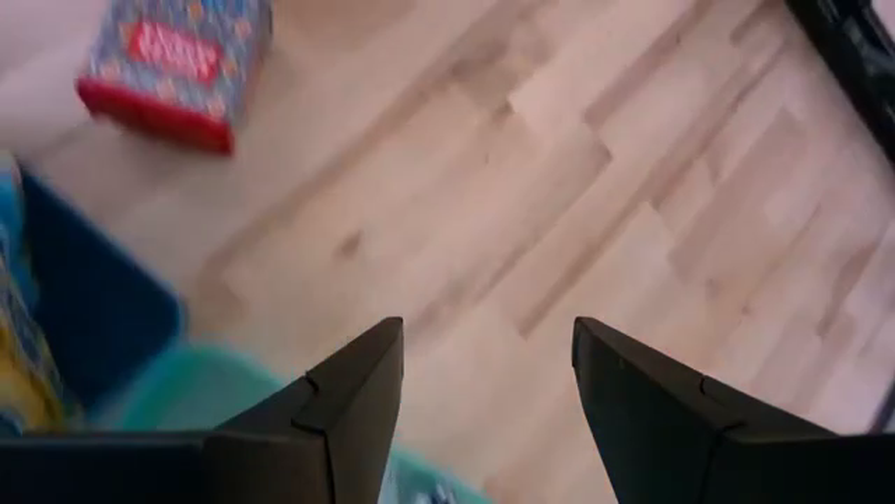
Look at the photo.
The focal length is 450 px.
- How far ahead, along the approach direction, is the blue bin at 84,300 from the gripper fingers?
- 11.1 cm
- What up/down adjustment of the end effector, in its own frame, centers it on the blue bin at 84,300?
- down 4.4 cm
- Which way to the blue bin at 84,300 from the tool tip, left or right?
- left
